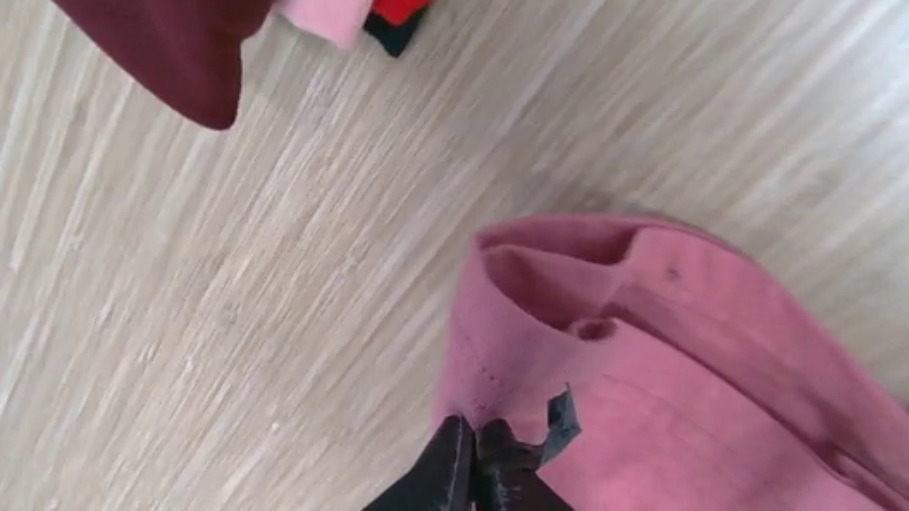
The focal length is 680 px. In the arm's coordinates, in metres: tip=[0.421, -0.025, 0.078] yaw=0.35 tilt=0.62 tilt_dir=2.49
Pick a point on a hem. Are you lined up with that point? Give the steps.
Hem: pixel (503, 374)
Where the gripper would land if lowered straight down: (507, 399)
Offset right in the image ~ -0.001 m
Offset up in the image ~ 0.006 m
Image right, in the arm's axes = (cos(yaw), sin(yaw)) = (cos(0.35), sin(0.35)) = (0.939, 0.343)
Image up, in the arm's axes = (-sin(yaw), cos(yaw)) = (-0.343, 0.939)
Move = offset right * image right + offset up * image up = -0.001 * (0.939, 0.343) + 0.006 * (-0.343, 0.939) = (-0.003, 0.005) m
New position = tip + move = (0.421, -0.025) + (-0.003, 0.005) = (0.418, -0.020) m
Length of the move = sqrt((-0.003)**2 + 0.005**2) = 0.006 m
Lined up (within 0.02 m)? 0.006 < 0.02, so yes
